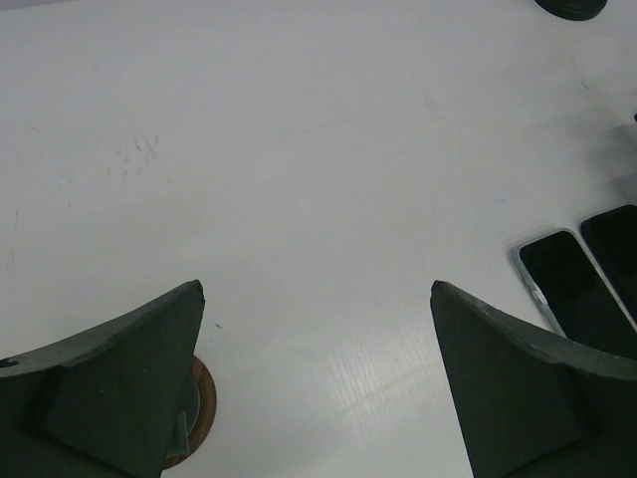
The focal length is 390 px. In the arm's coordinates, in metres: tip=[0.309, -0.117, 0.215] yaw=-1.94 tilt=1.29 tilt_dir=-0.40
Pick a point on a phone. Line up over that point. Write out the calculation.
Phone: pixel (567, 288)
Spot straight below the gripper: (294, 356)
Error right in the picture: about 0.263 m
Error up in the picture: about 0.065 m
Picture right, in the arm's axes = (cos(yaw), sin(yaw)) = (cos(-1.94), sin(-1.94)) = (-0.361, -0.933)
Picture up, in the arm's axes = (-sin(yaw), cos(yaw)) = (0.933, -0.361)
Move = error right * picture right + error up * picture up = 0.263 * (-0.361, -0.933) + 0.065 * (0.933, -0.361) = (-0.034, -0.269) m
Target = tip + move = (0.309, -0.117) + (-0.034, -0.269) = (0.275, -0.386) m
Distance to move = sqrt((-0.034)^2 + (-0.269)^2) = 0.271 m
Lined up before moving (within 0.02 m)? 0.271 >= 0.02, so no
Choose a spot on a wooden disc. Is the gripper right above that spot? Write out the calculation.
Wooden disc: pixel (200, 432)
Spot straight below the gripper: (294, 356)
Error right in the picture: about -0.073 m
Error up in the picture: about -0.060 m
Picture right, in the arm's axes = (cos(yaw), sin(yaw)) = (cos(-1.94), sin(-1.94)) = (-0.361, -0.933)
Picture up, in the arm's axes = (-sin(yaw), cos(yaw)) = (0.933, -0.361)
Move = error right * picture right + error up * picture up = -0.073 * (-0.361, -0.933) + (-0.060) * (0.933, -0.361) = (-0.030, 0.090) m
Target = tip + move = (0.309, -0.117) + (-0.030, 0.090) = (0.279, -0.027) m
Distance to move = sqrt((-0.030)^2 + 0.090^2) = 0.095 m
Lined up (within 0.02 m)? 0.095 >= 0.02, so no
